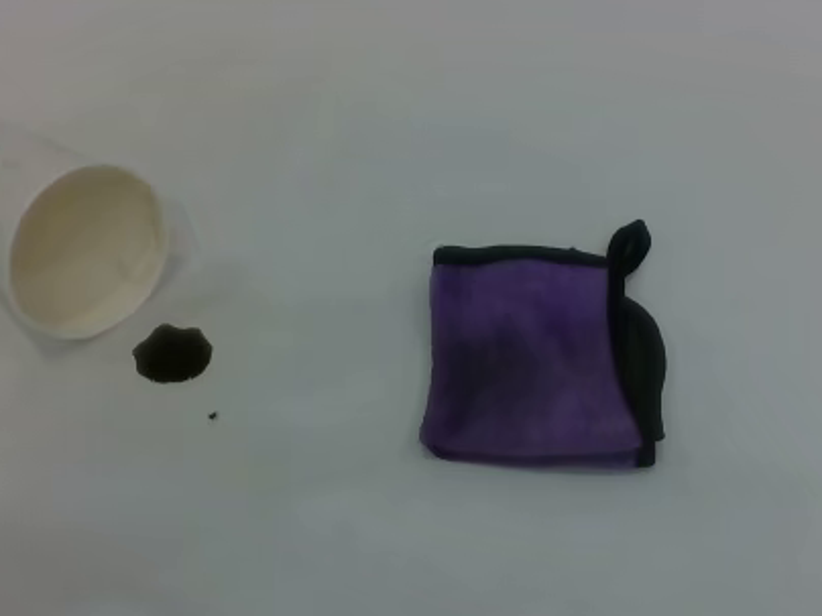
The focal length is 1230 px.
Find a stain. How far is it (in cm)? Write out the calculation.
Pixel: (171, 354)
Opposite edges: (133, 353), (210, 353)
Size in pixels = 210 - 133 = 77 px
True size ~ 3.9 cm
Depth = focal length * true size / size in pixels = 1230 * 3.9 / 77 = 62.3 cm
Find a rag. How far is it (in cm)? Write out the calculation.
Pixel: (536, 358)
Opposite edges: (431, 340), (661, 345)
Size in pixels = sqrt((661 - 431)**2 + (345 - 340)**2) = 230 px
True size ~ 10.9 cm
Depth = focal length * true size / size in pixels = 1230 * 10.9 / 230 = 58.3 cm
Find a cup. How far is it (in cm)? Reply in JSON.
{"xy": [57, 240], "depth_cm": 62.0}
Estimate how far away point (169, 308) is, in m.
0.625
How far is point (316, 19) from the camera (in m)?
0.719
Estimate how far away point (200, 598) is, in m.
0.539
